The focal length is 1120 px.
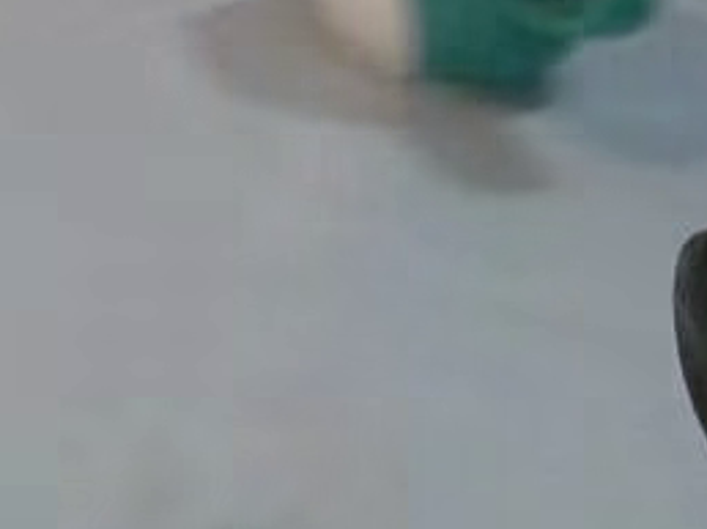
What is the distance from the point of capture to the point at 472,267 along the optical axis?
23.4cm

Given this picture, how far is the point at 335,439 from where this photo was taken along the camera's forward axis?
0.606ft

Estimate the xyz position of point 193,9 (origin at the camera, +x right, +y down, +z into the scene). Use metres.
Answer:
(-0.047, -0.075, 0.319)

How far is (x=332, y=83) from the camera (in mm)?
295

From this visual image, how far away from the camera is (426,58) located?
0.945 ft

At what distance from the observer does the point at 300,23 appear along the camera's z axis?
1.064 ft

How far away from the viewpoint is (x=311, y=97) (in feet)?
0.939

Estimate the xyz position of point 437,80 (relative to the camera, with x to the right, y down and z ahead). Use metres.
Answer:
(0.022, -0.050, 0.304)

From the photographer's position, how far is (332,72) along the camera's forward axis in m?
0.301

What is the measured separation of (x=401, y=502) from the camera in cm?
17.7

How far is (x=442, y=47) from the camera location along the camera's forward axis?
0.929 ft

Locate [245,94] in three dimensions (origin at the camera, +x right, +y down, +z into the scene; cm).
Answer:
(-2.8, -4.3, 28.1)

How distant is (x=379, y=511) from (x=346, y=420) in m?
0.019
